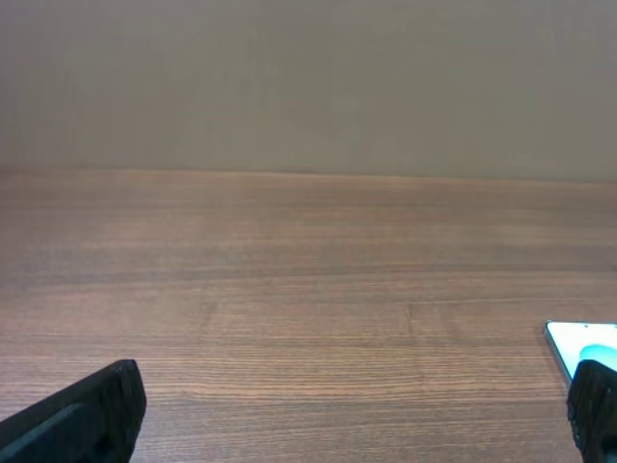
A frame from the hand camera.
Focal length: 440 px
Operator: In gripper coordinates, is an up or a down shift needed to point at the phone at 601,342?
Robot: It's down.
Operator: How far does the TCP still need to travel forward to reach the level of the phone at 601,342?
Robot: About 20.3 centimeters along the axis.
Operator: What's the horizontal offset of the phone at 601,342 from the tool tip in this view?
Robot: 19.1 centimeters to the right or so.
